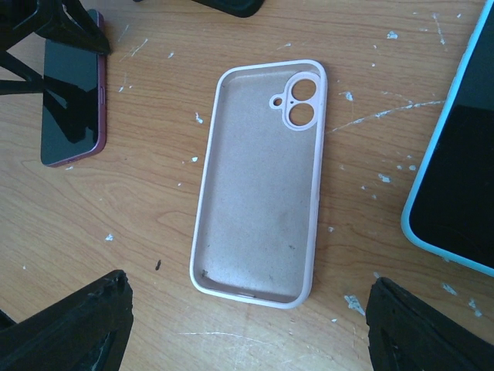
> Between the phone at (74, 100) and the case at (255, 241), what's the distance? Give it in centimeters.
21.0 centimetres
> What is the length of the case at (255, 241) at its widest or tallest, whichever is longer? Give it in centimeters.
15.3 centimetres
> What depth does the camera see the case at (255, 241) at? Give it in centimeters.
18.7 centimetres
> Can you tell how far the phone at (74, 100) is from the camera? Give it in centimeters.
26.8 centimetres
